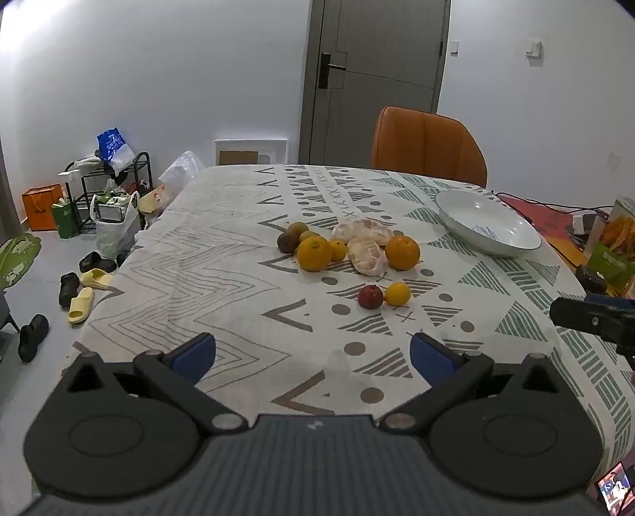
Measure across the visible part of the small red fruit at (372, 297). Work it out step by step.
Physical size ≈ 2.5 cm
Edges: (357, 297), (383, 297)
Size in the image = 383 − 357 = 26 px
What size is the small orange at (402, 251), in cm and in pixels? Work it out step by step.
Physical size ≈ 4.1 cm
Edges: (402, 235), (402, 270)
Size in the image = 270 − 235 = 35 px
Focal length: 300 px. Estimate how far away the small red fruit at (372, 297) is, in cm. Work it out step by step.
Depth = focal length × physical size ÷ size in the image = 300 × 2.5 ÷ 26 = 28.8 cm
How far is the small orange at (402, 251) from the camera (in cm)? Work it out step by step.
Depth = focal length × physical size ÷ size in the image = 300 × 4.1 ÷ 35 = 35.1 cm
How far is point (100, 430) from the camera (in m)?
0.045
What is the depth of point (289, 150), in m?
1.766
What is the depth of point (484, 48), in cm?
106.5
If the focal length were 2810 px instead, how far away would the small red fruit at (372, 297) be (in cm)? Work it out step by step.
Depth = focal length × physical size ÷ size in the image = 2810 × 2.5 ÷ 26 = 270.2 cm
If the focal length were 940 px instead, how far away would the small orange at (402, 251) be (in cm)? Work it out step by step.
Depth = focal length × physical size ÷ size in the image = 940 × 4.1 ÷ 35 = 110.1 cm
